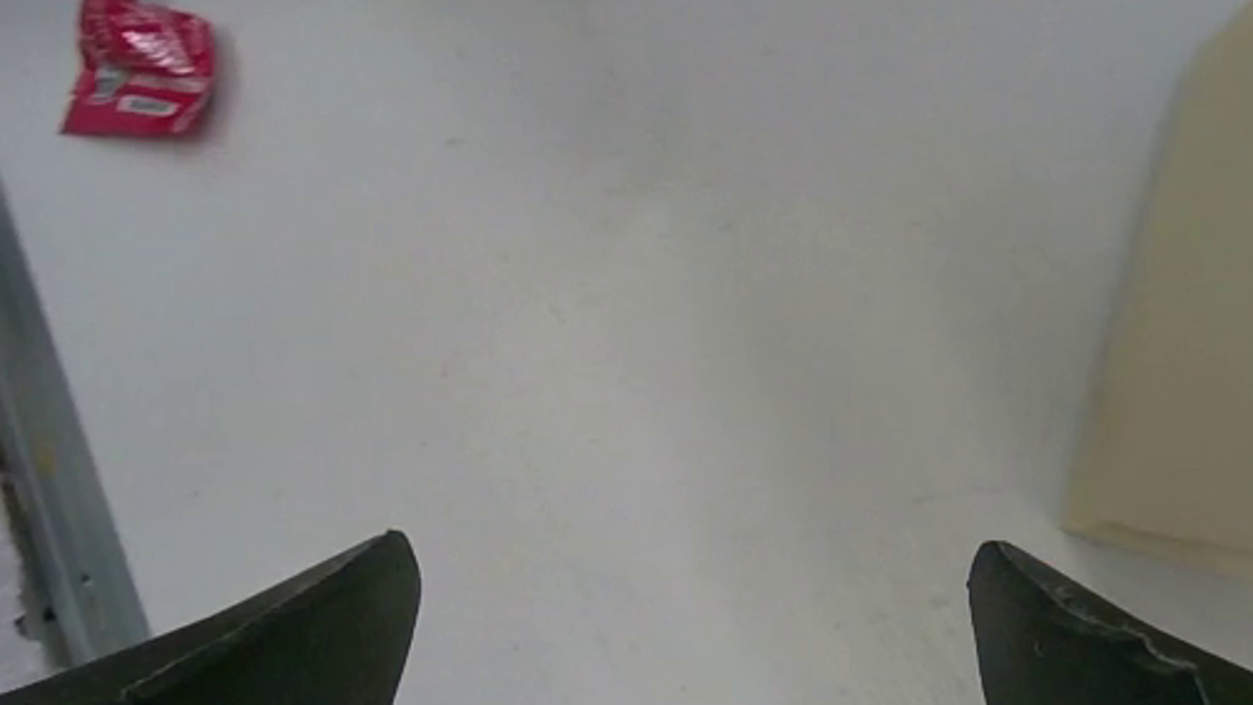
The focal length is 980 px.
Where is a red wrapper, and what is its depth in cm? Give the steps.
Location: (148, 56)
Edges: (79, 33), (214, 53)
Size in the image = √((214 - 79)² + (53 - 33)²) = 136 px
Real size ≈ 6.5 cm
Depth = focal length × real size / size in the image = 980 × 6.5 / 136 = 46.8 cm
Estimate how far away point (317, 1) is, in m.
0.481
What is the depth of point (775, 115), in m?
0.434
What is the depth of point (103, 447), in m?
0.424
